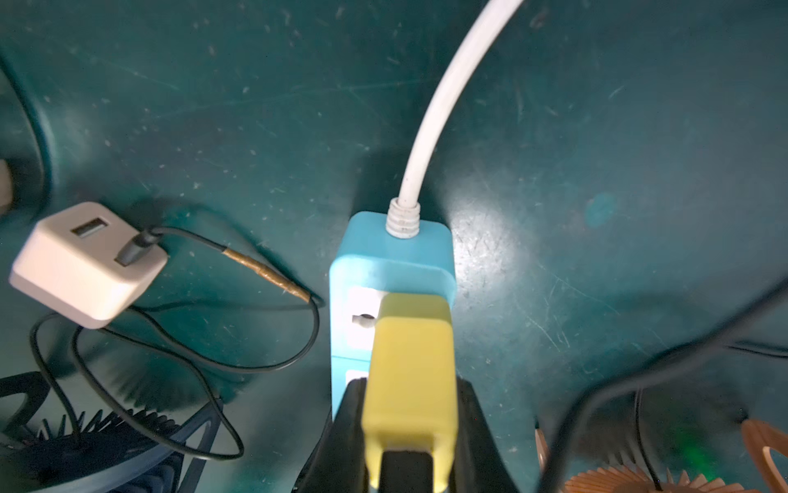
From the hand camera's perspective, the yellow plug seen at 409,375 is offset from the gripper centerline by 2 centimetres up.
